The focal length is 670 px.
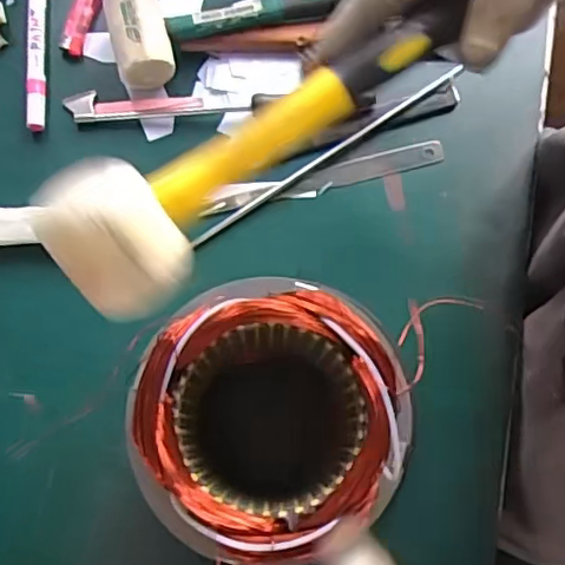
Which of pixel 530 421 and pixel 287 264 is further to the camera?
pixel 287 264

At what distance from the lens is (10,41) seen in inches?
23.33

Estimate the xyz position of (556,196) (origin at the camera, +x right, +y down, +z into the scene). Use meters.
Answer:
(0.231, -0.073, 0.560)

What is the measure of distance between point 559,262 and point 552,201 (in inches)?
4.15

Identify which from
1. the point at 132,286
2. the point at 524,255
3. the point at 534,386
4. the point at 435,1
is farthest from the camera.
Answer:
the point at 524,255

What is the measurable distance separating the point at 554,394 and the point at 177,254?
0.273m

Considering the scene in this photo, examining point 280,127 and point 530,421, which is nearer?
point 280,127

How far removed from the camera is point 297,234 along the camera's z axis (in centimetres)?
55.6

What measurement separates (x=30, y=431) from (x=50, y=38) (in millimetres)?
340

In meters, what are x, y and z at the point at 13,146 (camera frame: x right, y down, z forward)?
(-0.236, -0.119, 0.585)

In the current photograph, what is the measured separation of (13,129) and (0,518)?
1.064ft

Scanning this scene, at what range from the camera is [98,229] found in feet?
0.867

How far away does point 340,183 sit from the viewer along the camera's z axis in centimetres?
55.6

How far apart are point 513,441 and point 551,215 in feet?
0.619

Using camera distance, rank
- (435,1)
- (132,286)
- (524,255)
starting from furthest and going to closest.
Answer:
(524,255)
(435,1)
(132,286)

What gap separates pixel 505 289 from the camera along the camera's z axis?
1.800ft

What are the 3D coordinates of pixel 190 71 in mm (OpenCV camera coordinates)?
(-81, -187, 586)

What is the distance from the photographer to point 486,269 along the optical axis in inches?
21.70

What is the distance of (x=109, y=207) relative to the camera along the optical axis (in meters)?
0.267

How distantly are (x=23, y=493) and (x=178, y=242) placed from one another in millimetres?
333

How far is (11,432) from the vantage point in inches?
20.95

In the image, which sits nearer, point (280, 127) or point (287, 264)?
point (280, 127)

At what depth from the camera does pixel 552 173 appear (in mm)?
558
